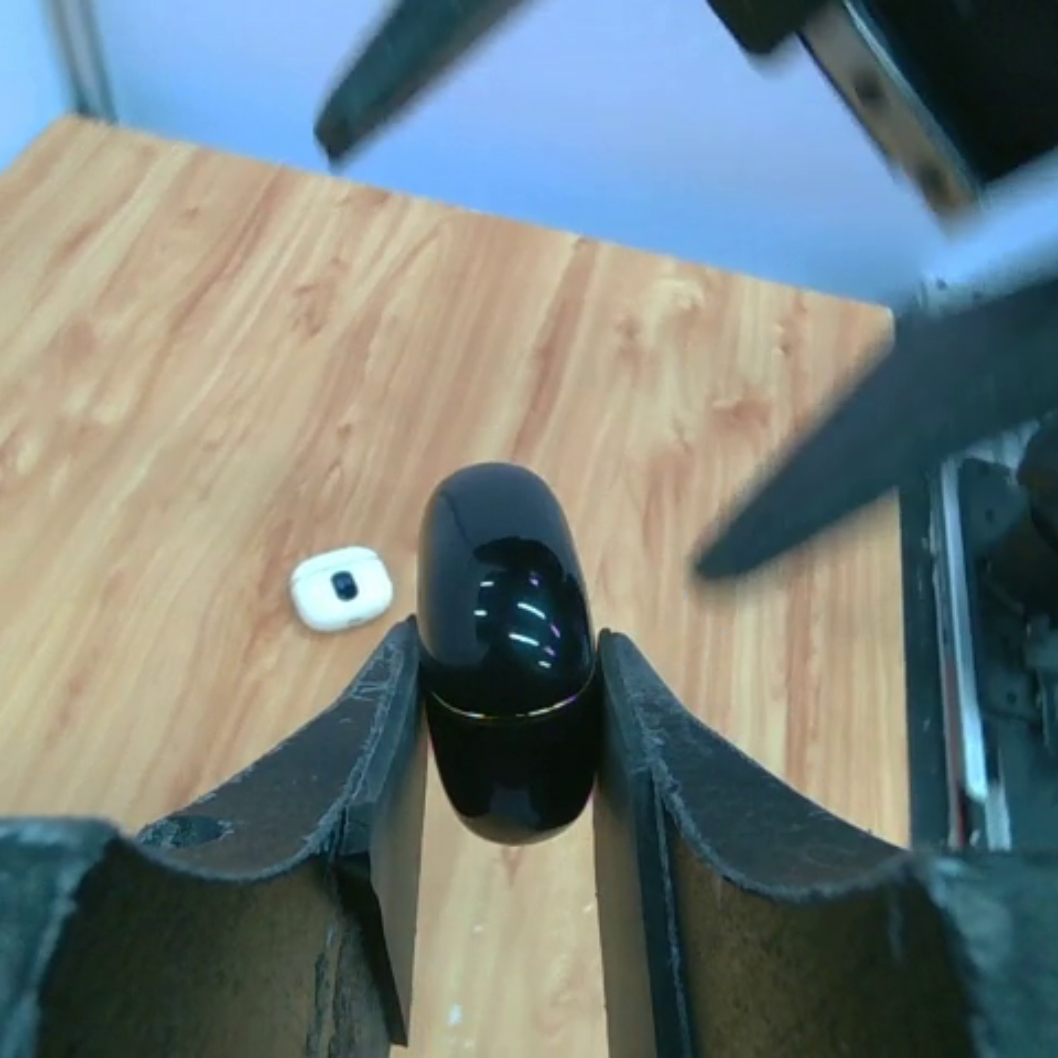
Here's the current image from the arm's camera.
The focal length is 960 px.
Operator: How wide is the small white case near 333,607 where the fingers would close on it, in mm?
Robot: That'd be about 54 mm.
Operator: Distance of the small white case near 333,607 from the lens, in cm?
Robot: About 51.7 cm.
